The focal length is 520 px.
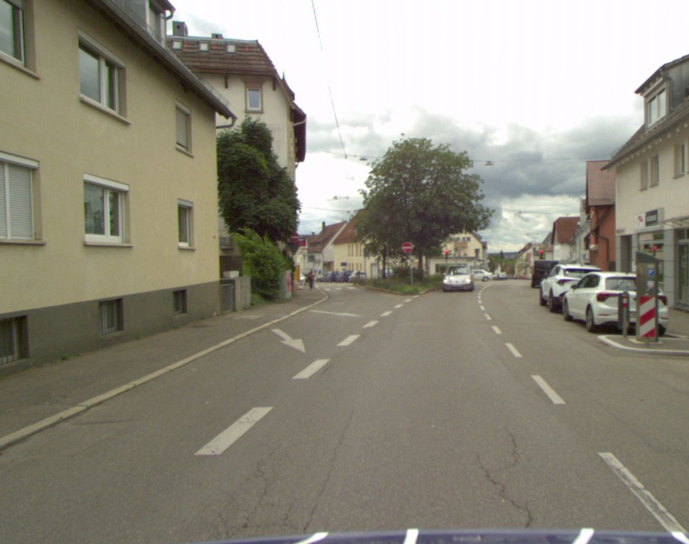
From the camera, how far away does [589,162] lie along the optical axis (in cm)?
3725

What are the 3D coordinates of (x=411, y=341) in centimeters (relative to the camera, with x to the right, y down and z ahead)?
(155, 152, 1123)

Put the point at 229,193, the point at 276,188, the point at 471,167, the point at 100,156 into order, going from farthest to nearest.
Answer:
the point at 471,167
the point at 276,188
the point at 229,193
the point at 100,156

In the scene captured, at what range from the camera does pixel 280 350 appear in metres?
11.3

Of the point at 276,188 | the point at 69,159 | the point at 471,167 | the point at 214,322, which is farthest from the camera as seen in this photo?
the point at 471,167

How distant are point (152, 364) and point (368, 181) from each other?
26266 millimetres

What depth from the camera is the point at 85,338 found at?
10904 mm

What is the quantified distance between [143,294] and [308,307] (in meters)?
10.9

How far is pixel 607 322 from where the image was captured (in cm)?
1080

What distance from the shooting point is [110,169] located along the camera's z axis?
468 inches

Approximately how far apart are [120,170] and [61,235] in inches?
105

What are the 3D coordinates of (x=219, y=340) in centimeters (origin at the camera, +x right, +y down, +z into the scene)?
(-297, 169, 1336)

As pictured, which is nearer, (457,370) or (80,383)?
(457,370)

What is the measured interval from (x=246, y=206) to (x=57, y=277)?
52.6 feet

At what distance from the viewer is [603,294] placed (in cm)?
1105

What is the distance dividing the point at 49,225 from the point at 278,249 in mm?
17839

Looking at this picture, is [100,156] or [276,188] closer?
[100,156]

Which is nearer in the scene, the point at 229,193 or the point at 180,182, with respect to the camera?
the point at 180,182

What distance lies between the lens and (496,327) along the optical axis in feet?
45.2

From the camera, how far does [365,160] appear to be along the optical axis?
127 feet

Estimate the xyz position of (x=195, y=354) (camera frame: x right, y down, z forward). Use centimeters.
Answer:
(-301, 172, 1136)

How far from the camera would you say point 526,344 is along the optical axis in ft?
34.8

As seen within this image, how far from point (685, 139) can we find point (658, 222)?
3374 mm
